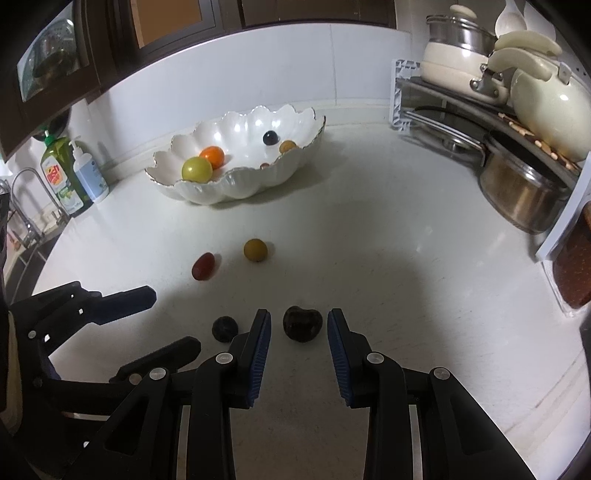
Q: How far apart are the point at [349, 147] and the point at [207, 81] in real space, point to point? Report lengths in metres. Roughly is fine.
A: Around 0.33 m
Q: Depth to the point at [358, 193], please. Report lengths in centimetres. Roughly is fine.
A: Around 28 cm
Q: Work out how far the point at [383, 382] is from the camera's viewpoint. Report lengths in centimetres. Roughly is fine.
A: Around 6 cm
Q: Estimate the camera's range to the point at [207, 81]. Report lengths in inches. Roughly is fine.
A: Around 14 in
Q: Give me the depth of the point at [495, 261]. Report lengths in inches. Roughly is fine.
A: Around 7 in
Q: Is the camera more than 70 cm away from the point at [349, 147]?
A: No
